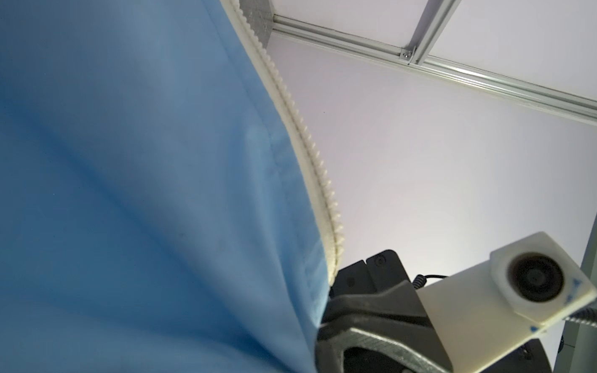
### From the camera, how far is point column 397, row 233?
It's about 757mm away.

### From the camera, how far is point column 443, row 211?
It's about 749mm away.

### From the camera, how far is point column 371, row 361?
It's about 127mm away.

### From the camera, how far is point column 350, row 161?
It's about 778mm away.

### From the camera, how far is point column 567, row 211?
It's about 715mm away.

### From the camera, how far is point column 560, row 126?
It's about 727mm away.

